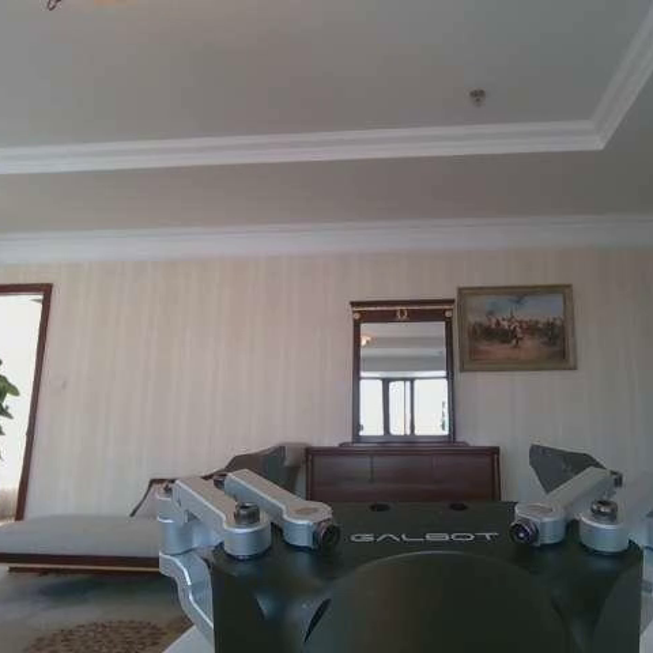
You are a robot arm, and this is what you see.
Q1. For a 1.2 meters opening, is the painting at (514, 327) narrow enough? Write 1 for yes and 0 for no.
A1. 1

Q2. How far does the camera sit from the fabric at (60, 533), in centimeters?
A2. 305.5 centimeters.

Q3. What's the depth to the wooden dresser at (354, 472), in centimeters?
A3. 324.3 centimeters.

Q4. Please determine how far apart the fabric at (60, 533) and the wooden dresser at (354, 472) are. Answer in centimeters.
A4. 171.8 centimeters.

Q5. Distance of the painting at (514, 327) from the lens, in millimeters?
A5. 3819 millimeters.

